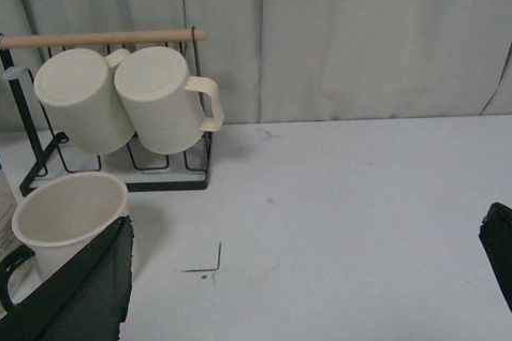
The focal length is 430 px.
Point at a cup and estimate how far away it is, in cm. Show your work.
Location: (158, 88)
Edges: (148, 48), (192, 144)
Size in the image = √((192 − 148)² + (144 − 48)²) = 106 px
Actual size ≈ 11.2 cm
Distance from the camera = focal length × actual size ÷ size in the image = 430 × 11.2 ÷ 106 = 45.4 cm
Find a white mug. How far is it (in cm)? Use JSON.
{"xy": [69, 209], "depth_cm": 41.0}
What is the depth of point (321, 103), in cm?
62.1
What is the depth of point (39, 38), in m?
0.474
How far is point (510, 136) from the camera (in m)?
0.602
